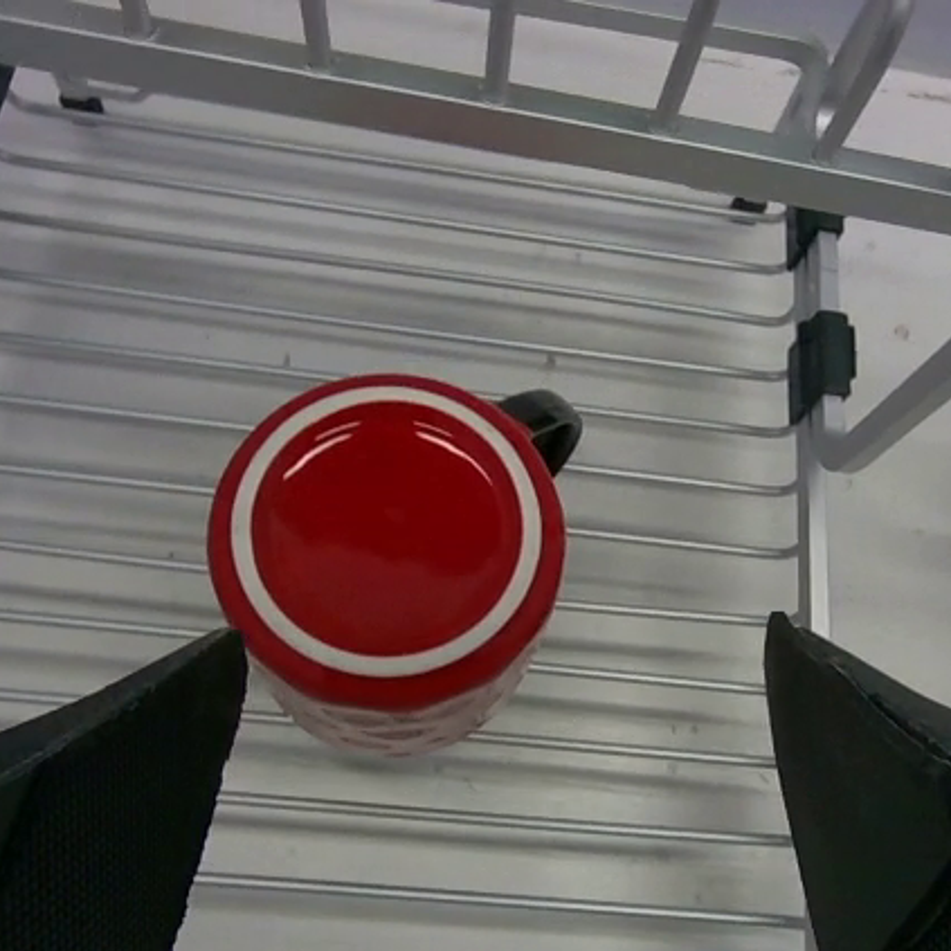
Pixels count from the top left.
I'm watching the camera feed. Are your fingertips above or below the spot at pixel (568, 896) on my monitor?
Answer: In the image, the fingertips are above the spot at pixel (568, 896).
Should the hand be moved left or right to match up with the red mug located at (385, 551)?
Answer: For alignment with the red mug located at (385, 551), the direction of travel is left.
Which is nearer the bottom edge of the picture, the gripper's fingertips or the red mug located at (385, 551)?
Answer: The gripper's fingertips are closer to the bottom edge than the red mug located at (385, 551).
